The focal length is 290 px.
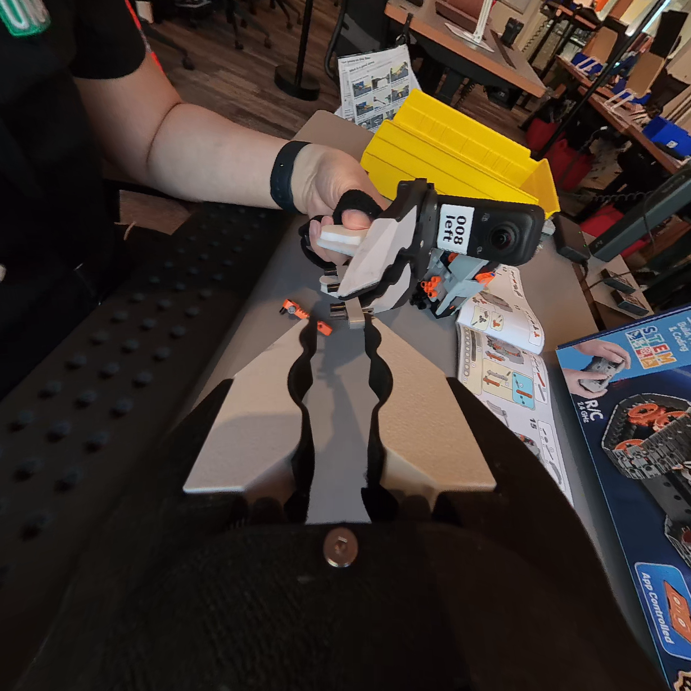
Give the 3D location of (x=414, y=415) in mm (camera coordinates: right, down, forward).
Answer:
(19, 19, 81)

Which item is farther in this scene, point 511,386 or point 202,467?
point 511,386

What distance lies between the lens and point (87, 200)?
22.9 cm

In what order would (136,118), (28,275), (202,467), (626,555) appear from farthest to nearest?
(136,118), (626,555), (28,275), (202,467)

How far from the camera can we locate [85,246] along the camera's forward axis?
234 mm

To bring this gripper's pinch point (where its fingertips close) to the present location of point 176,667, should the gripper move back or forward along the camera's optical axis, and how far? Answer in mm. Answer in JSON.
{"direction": "back", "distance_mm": 115}

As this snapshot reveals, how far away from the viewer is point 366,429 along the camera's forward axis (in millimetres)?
259

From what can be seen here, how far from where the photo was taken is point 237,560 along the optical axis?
49 mm

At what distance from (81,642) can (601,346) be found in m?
0.442

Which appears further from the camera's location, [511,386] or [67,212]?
[511,386]

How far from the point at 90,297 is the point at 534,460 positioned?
0.315 metres

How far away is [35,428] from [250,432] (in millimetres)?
189

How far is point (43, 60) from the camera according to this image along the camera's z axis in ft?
0.570

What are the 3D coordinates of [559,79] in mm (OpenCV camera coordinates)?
(2626, -3266, 3558)

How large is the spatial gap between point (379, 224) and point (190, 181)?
0.828 feet

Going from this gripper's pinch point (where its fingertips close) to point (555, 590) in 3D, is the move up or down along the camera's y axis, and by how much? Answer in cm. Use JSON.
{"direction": "down", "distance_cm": 5.4}

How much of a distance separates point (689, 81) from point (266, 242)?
827.0cm

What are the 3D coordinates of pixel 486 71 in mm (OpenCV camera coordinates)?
(608, -1186, 1254)

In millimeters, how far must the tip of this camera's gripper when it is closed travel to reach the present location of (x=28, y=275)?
219

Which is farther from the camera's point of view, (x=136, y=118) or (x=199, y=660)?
(x=136, y=118)

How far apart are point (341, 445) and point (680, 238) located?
2.925 meters

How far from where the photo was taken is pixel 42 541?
0.491 feet

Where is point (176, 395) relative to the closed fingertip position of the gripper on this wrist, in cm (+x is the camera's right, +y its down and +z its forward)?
(-12.0, 4.9, 5.5)

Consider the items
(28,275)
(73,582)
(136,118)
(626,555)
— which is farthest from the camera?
(136,118)

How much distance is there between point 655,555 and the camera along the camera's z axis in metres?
0.231

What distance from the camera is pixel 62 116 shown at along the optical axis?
0.643ft

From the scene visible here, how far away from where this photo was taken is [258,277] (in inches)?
11.53
